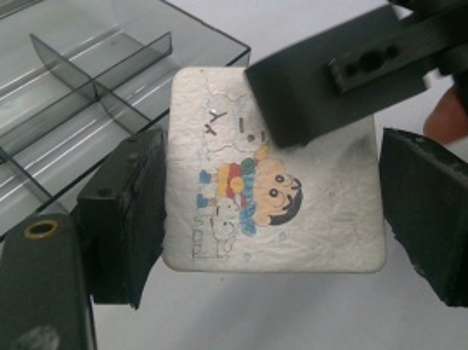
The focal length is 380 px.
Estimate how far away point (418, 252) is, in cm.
7.9
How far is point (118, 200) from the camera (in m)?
0.064
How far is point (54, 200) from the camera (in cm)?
13.4
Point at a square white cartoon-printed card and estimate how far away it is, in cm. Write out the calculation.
Position in the image: (273, 208)
Opposite edges: (167, 169), (377, 169)
Span in the image = 377 - 167 = 210 px
Actual span ≈ 5.0 cm
Depth = focal length × actual span / span in the image = 380 × 5.0 / 210 = 9.0 cm
